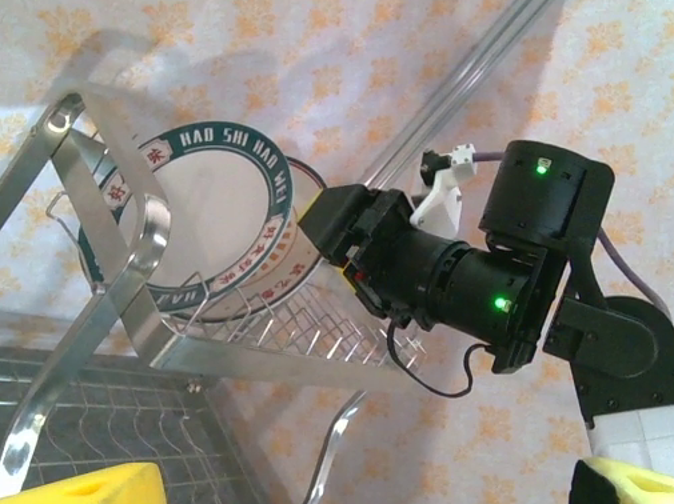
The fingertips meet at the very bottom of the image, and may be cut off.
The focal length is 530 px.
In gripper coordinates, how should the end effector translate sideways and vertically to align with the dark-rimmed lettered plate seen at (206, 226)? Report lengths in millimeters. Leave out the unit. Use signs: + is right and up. (-127, -61)
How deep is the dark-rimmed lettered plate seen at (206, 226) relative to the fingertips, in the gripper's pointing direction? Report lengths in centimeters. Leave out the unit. 33
